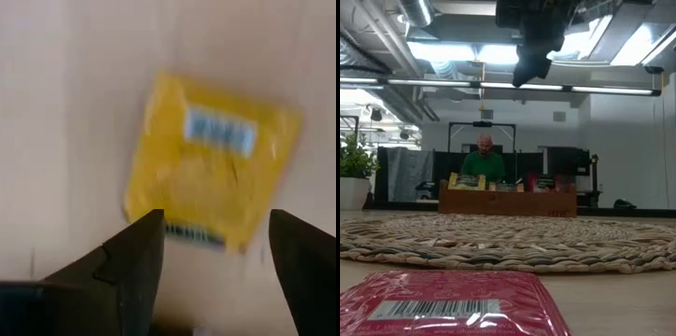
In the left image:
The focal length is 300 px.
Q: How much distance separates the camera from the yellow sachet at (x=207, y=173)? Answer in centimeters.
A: 14.3
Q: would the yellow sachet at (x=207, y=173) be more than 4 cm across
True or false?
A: true
